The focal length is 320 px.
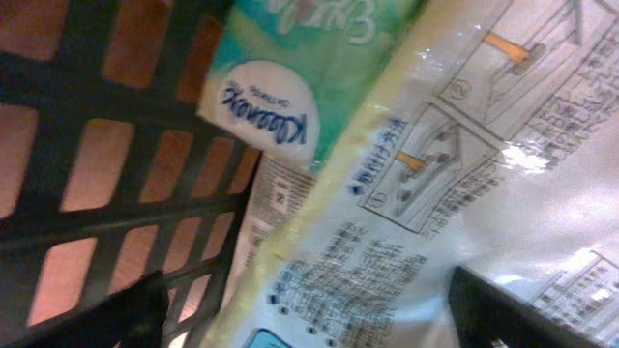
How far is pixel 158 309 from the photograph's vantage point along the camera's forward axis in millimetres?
88

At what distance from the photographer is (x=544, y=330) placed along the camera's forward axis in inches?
2.45

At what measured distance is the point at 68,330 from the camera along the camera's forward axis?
0.061 m

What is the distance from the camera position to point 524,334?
0.207ft

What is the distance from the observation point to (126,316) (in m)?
0.073

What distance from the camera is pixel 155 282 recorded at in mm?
86
